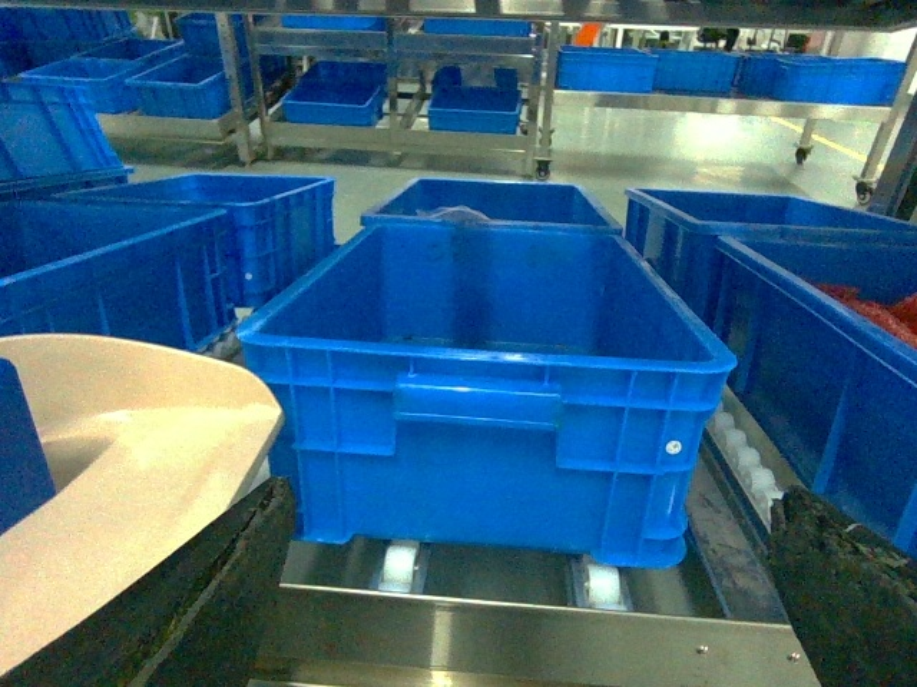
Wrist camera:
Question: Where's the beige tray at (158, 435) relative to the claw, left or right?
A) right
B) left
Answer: B

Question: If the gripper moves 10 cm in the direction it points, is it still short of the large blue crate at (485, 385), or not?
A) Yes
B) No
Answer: A

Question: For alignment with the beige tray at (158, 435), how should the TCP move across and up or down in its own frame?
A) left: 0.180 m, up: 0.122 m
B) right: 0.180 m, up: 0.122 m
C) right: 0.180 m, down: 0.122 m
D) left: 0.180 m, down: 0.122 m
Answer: D

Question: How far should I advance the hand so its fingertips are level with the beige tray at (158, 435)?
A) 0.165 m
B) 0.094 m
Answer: A

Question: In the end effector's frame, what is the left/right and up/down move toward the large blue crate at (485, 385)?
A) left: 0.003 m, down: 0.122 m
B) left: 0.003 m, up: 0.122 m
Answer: A

